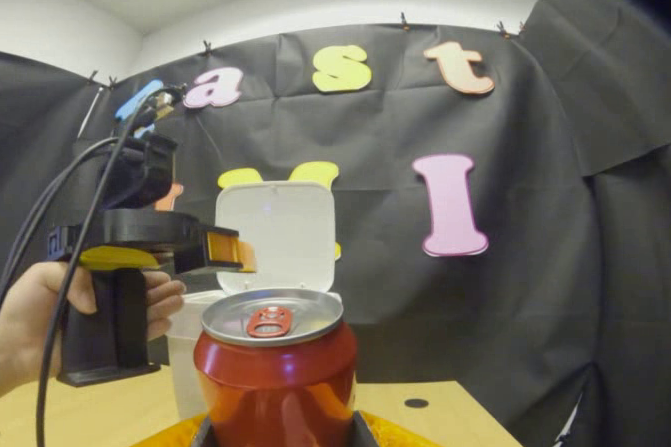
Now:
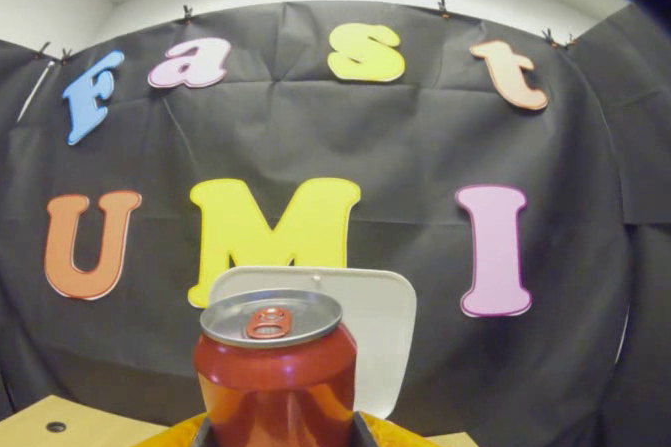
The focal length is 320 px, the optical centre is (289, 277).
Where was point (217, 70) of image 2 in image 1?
[234, 92]
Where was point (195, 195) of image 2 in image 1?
[221, 181]
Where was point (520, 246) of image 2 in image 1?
[472, 197]
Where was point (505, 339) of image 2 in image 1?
[478, 285]
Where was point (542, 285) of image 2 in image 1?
[505, 235]
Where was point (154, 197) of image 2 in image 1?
[192, 186]
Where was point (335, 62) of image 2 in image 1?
[318, 79]
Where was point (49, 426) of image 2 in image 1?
hidden
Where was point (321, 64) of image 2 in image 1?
[308, 82]
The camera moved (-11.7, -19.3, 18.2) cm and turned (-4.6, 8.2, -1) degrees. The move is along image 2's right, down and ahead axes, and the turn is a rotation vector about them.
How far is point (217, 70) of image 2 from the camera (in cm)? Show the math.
In image 1: (234, 92)
Lens distortion: too large to triangulate
Depth by eye ≈ 63.4 cm
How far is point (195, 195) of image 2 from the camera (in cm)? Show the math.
In image 1: (221, 181)
Lens distortion: too large to triangulate
Depth by eye ≈ 63.9 cm
